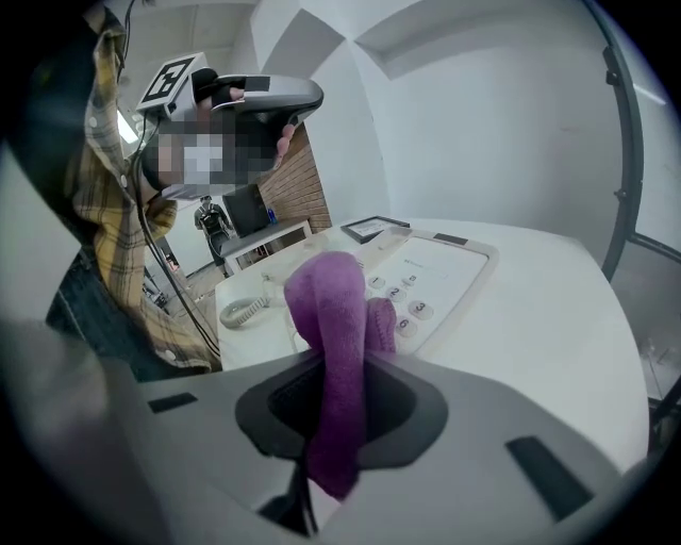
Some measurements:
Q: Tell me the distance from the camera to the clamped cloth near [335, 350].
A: roughly 0.086 m
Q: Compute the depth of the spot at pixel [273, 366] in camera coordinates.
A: roughly 0.072 m
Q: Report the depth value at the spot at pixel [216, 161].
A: roughly 0.109 m
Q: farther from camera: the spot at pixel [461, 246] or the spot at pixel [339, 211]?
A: the spot at pixel [339, 211]
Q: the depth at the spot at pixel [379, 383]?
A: roughly 0.076 m
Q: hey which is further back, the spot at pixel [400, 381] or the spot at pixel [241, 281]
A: the spot at pixel [241, 281]
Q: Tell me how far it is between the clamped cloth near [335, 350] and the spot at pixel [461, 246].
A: roughly 0.156 m
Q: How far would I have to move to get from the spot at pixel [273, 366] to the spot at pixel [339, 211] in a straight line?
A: roughly 0.794 m
